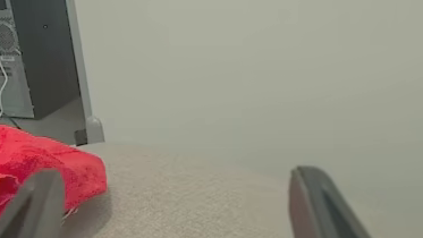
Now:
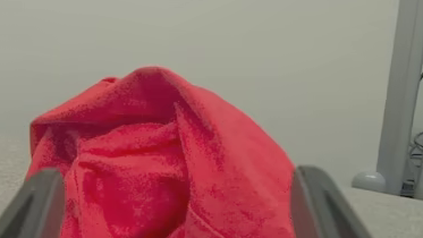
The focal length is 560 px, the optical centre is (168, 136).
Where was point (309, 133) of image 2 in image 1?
out of view
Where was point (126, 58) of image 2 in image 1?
out of view
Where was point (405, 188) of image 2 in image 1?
out of view
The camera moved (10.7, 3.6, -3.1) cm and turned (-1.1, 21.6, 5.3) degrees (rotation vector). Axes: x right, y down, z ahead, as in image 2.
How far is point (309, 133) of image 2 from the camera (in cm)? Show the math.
Match in image 1: out of view, so can't triangulate
Depth by eye ≈ 68.4 cm
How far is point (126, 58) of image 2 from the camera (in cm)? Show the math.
Match in image 1: out of view, so can't triangulate
Depth by eye ≈ 72.3 cm
